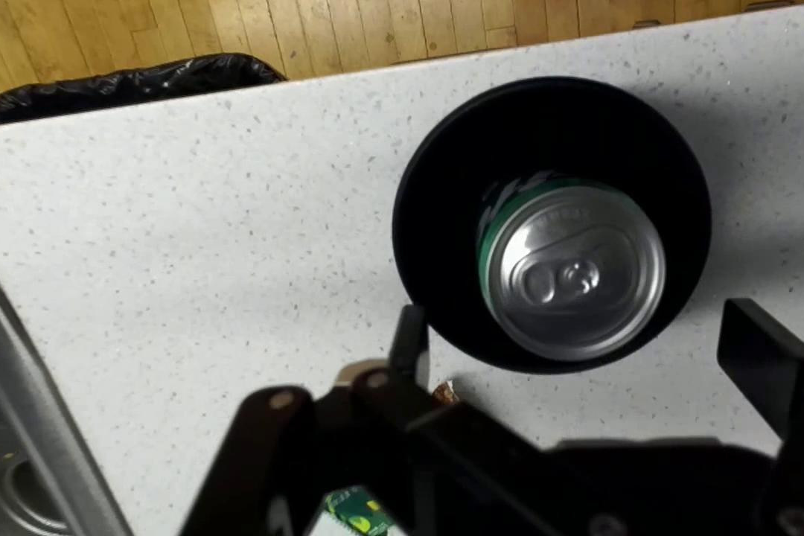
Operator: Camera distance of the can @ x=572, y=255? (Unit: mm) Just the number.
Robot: 169
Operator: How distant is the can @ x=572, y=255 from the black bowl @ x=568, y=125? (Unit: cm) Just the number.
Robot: 7.0
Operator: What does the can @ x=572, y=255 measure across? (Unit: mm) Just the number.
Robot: 59
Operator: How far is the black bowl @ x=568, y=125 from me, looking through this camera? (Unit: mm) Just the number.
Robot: 215
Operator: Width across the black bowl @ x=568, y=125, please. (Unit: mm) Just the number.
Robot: 126
